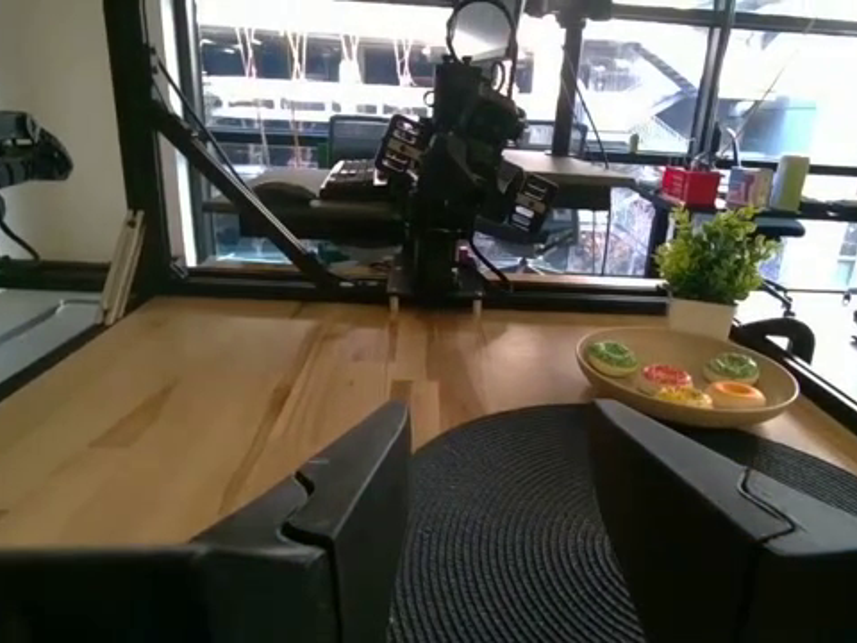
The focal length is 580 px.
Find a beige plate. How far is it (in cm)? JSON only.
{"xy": [665, 347], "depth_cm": 61.0}
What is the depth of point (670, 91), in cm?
325.0
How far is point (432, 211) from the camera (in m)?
0.708
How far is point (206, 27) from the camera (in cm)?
319.7
